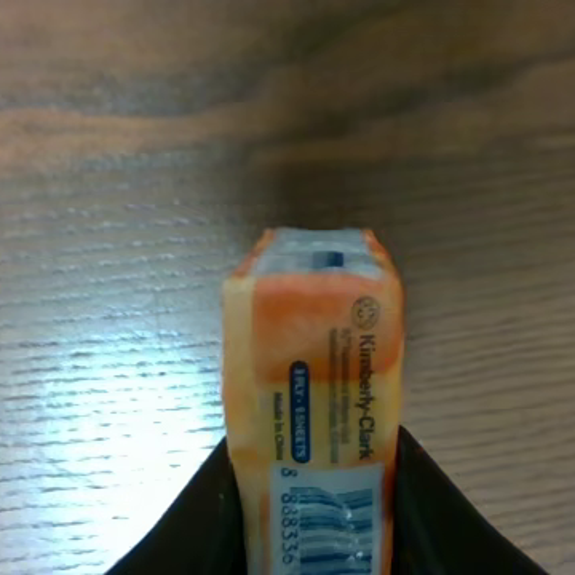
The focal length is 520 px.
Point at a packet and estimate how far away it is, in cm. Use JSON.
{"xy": [313, 296], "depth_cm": 6.7}
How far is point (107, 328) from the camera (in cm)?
14.4
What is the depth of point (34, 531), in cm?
15.6
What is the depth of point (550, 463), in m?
0.16
